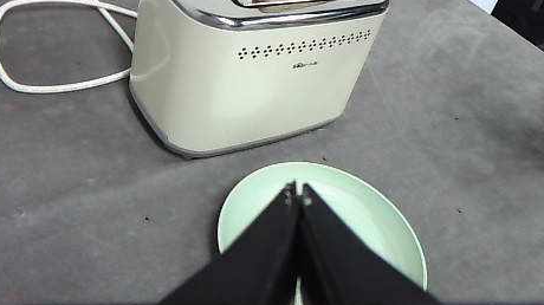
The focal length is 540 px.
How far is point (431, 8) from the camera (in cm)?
104.9
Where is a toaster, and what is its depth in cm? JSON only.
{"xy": [234, 71], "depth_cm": 49.0}
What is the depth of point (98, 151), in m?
0.541
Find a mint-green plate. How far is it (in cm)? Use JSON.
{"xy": [368, 213], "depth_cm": 55.4}
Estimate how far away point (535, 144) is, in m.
0.771
